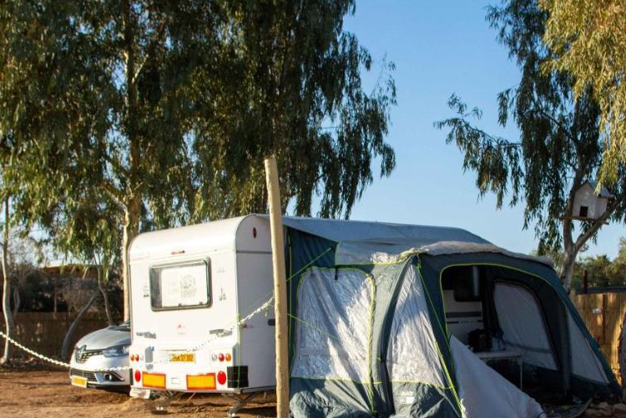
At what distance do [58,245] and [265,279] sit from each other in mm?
8702

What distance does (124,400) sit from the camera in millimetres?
13264

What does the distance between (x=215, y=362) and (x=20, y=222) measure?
832 cm

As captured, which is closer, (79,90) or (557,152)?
(79,90)

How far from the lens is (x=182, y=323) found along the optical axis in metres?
11.1

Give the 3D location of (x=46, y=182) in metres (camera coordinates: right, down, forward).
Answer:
(-4.78, -0.47, 15.52)

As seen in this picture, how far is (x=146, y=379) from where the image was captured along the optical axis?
1158cm

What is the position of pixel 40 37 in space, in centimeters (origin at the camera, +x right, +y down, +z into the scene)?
(-475, -298, 1523)

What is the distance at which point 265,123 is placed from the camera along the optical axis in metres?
18.0

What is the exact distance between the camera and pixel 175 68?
1634 cm

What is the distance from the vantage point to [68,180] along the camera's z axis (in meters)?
15.5

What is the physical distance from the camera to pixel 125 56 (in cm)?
1655

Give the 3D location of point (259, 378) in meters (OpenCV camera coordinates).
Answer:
(-0.65, 2.05, 10.40)

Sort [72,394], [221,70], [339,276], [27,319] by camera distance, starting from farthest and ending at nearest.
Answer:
1. [27,319]
2. [221,70]
3. [72,394]
4. [339,276]

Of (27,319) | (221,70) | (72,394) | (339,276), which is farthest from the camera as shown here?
(27,319)

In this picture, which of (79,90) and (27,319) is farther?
(27,319)

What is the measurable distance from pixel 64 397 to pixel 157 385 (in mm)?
3480

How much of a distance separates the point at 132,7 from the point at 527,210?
932 centimetres

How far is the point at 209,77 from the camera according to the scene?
17235 mm

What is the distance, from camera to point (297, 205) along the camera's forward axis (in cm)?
1981

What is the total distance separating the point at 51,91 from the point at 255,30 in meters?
4.55

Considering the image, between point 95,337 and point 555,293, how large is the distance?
7299 millimetres

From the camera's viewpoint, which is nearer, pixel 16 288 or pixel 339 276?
pixel 339 276
